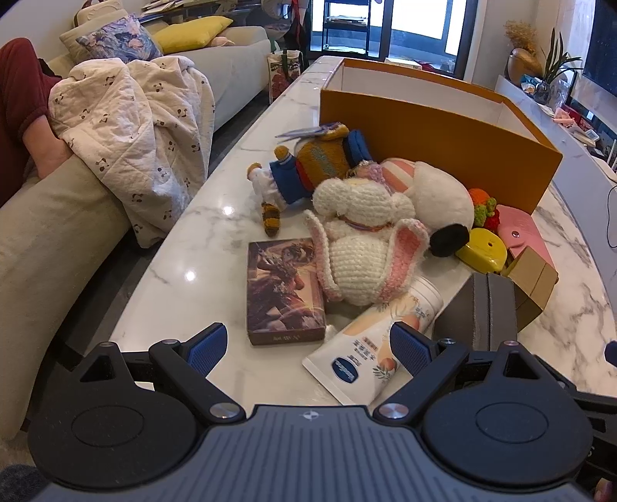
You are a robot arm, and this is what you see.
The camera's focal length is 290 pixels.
Input: Ranked by vertical place in the image, with rank 1 nearest the top edge, which of the blue-and-brown doll or the crocheted bunny has the lower-numbered rank?
Output: The blue-and-brown doll.
Input: If I exchange the positions of the blue-and-brown doll and the white plush, which way does the white plush travel in this photo, left or right?
Output: Left.
Input: Would pulling the open orange box at [436, 139] to the right bring it closer to the centre of the photo?
Output: No.
Input: Which way does the white plush slide in the picture if it's pulled away from the blue-and-brown doll, left or right?
Output: Right.
